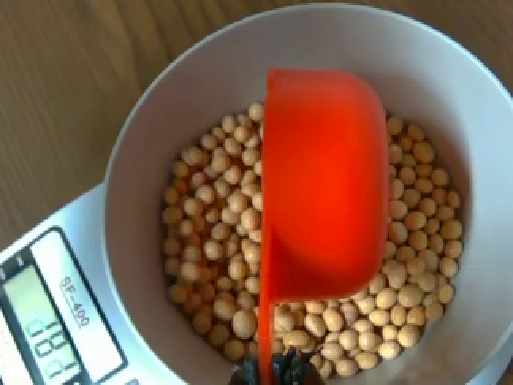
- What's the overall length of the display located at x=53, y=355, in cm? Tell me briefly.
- I'd say 5.0 cm.
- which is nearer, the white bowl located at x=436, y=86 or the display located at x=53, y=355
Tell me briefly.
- The white bowl is closer.
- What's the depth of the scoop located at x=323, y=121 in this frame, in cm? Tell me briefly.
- Close to 12.2 cm.
